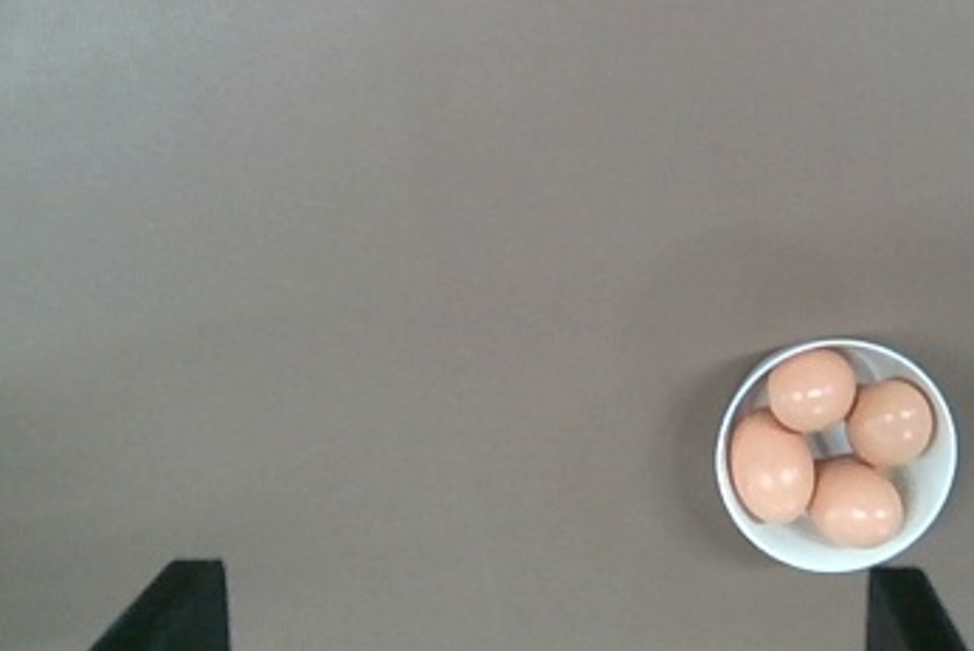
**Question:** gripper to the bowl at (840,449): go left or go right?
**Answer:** right

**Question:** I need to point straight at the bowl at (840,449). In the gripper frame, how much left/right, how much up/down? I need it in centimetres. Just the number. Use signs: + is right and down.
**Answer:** 12, 12

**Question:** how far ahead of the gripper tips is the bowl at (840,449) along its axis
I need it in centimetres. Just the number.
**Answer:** 38

